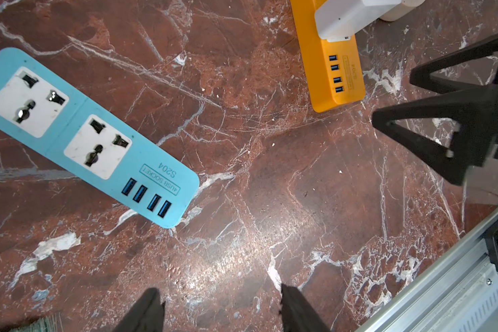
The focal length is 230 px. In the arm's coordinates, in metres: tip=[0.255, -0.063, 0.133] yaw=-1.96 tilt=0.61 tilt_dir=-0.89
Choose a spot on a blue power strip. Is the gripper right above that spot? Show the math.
Blue power strip: at (82, 138)
Spot straight below the gripper: (179, 237)
Error right in the picture ≈ -0.074 m
Error up in the picture ≈ 0.077 m
Picture right, in the arm's axes = (cos(yaw), sin(yaw)) = (cos(-1.96), sin(-1.96)) = (-0.379, -0.925)
Picture up, in the arm's axes = (-sin(yaw), cos(yaw)) = (0.925, -0.379)
Move = error right · picture right + error up · picture up = -0.074 · (-0.379, -0.925) + 0.077 · (0.925, -0.379) = (0.099, 0.039) m
New position = tip + move = (0.255, -0.063) + (0.099, 0.039) = (0.354, -0.024) m
Length of the move = √(0.099² + 0.039²) = 0.106 m
Lined up (within 0.02 m)? 0.106 ≥ 0.02, so no
